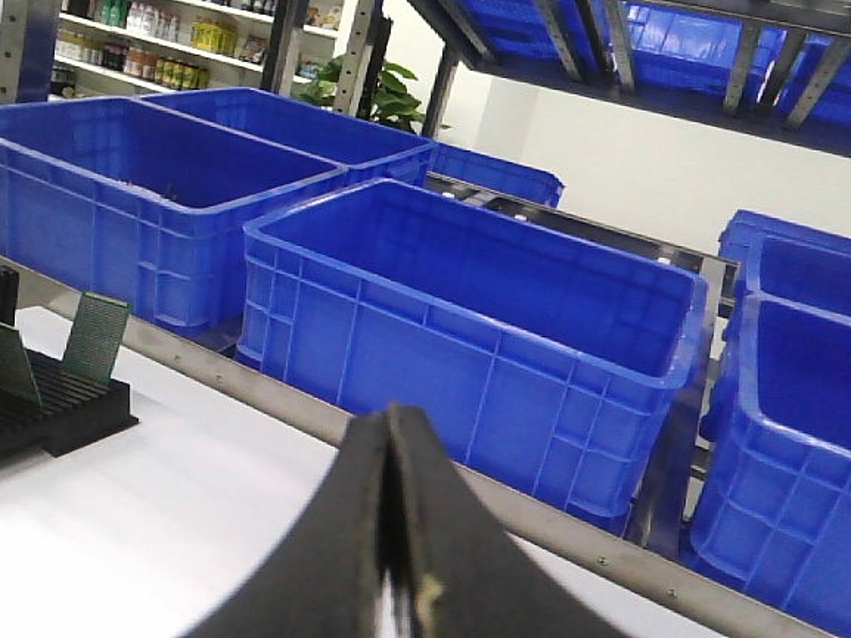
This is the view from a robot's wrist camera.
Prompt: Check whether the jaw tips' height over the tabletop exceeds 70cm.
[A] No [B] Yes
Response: [A]

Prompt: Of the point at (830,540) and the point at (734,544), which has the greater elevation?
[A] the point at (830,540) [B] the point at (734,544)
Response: [A]

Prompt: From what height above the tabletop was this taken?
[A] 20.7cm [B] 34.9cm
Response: [B]

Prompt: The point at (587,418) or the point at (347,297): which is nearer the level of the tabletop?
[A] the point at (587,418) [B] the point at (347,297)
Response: [A]

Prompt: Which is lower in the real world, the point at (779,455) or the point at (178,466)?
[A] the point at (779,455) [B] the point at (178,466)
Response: [B]

